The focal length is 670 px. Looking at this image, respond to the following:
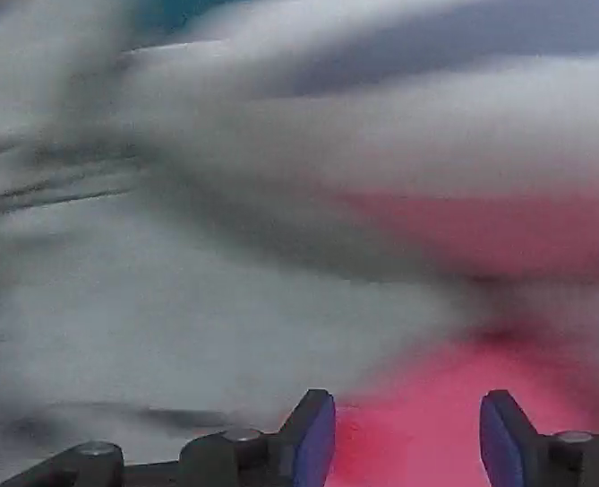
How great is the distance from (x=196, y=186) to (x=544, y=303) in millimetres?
211

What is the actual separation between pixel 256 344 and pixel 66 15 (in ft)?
0.796

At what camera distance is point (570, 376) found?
0.349 meters

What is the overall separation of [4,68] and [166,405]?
0.238m

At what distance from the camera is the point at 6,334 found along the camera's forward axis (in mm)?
318

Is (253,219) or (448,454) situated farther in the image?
(253,219)

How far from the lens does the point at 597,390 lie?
13.17 inches

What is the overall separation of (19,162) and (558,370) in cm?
32.8

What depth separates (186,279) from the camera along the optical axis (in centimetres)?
36.0

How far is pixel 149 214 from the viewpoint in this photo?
382 mm

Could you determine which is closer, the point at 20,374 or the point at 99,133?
the point at 20,374

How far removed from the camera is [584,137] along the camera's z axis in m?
0.302

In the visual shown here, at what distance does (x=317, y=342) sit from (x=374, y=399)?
0.045 meters

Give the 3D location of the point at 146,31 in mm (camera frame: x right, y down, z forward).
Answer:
(-117, -155, 473)

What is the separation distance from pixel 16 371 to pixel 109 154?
15.5 cm

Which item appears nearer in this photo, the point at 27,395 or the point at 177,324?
the point at 27,395

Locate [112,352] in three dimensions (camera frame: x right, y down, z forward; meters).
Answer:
(-0.087, 0.049, 0.298)

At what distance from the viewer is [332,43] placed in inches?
13.55

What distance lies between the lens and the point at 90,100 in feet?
1.267

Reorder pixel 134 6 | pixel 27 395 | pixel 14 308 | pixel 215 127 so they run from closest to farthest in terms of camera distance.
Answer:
pixel 27 395 < pixel 14 308 < pixel 215 127 < pixel 134 6

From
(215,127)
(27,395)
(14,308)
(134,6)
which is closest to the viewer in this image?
(27,395)

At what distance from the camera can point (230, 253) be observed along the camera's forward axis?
39.4cm

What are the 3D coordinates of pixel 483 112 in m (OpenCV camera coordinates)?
(0.090, -0.066, 0.321)
